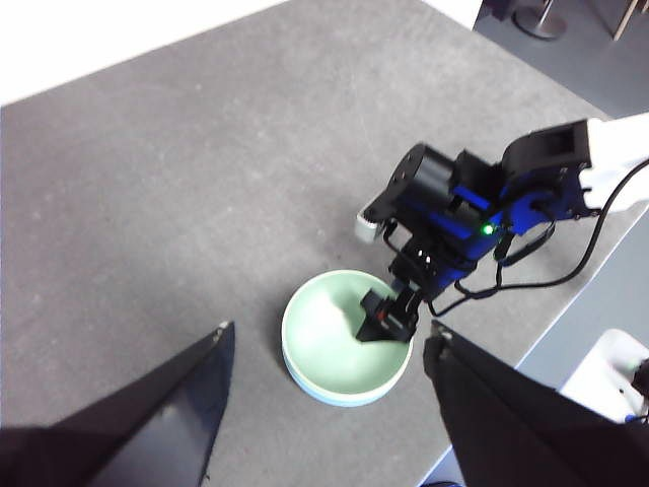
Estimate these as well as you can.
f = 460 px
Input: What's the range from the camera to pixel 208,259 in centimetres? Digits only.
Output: 60.9
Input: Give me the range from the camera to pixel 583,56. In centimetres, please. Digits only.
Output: 239.6
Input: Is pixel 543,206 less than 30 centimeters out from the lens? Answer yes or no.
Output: no
